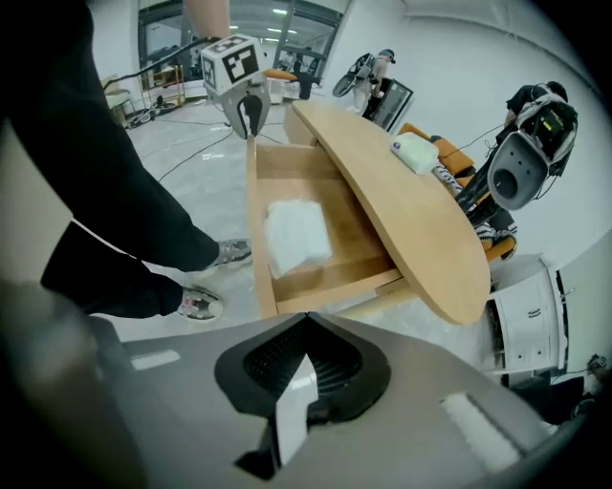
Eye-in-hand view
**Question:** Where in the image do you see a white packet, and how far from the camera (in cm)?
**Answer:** (413,151), 32.8 centimeters

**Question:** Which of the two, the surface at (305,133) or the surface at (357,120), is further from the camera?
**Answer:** surface at (357,120)

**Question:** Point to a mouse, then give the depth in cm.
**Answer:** mouse not visible

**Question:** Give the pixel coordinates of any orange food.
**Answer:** can't see any orange food

